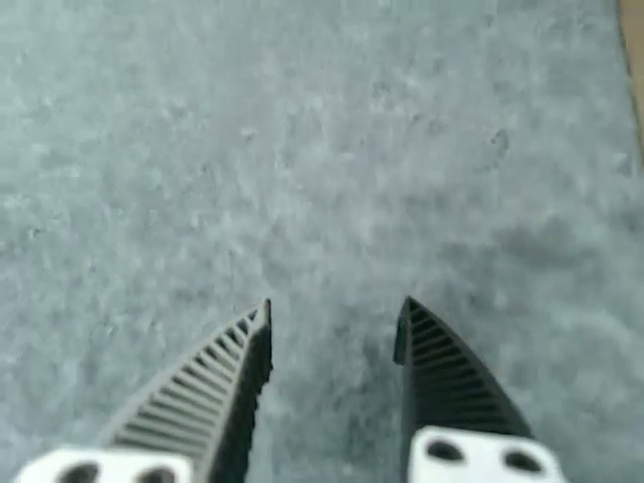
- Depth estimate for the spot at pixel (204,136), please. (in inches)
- About 8.2 in
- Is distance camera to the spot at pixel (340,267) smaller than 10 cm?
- No
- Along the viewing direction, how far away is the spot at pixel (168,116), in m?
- About 0.216 m
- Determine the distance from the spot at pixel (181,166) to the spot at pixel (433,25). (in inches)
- About 5.7 in
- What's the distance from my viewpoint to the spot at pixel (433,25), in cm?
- About 23.3 cm
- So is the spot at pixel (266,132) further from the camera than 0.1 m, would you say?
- Yes
